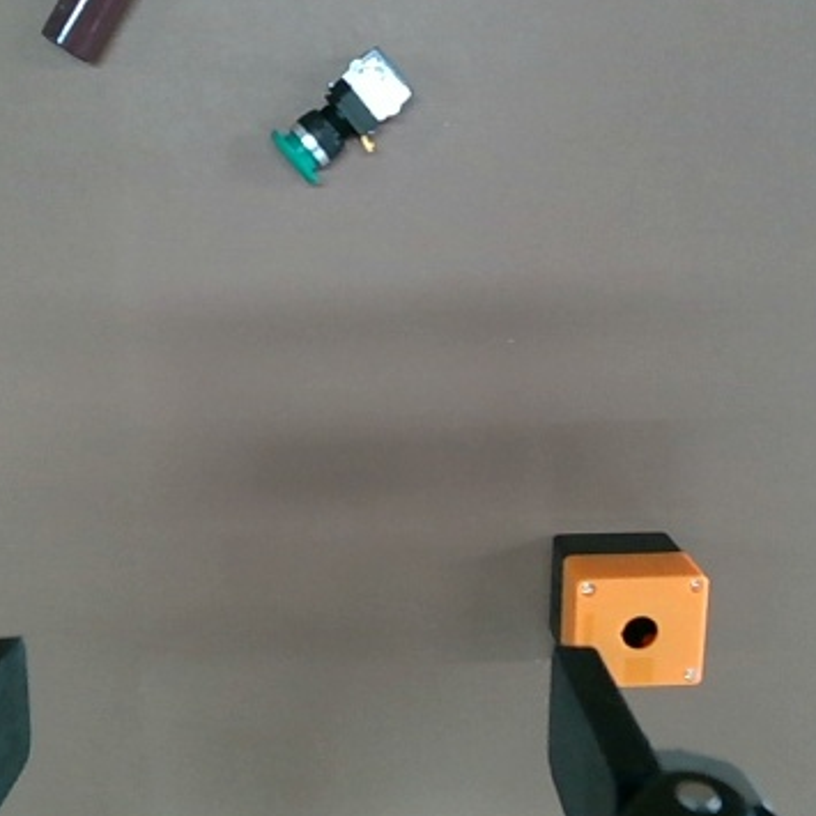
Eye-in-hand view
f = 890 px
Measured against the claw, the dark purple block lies left.
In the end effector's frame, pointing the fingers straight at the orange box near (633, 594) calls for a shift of 17.6 centimeters right and 12.9 centimeters down.
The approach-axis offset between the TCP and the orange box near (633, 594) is 33.9 centimeters.
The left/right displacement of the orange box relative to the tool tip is 17.6 centimeters right.
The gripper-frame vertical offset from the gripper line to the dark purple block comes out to 20.5 centimeters up.
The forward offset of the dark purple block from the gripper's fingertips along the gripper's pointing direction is 34.4 centimeters.
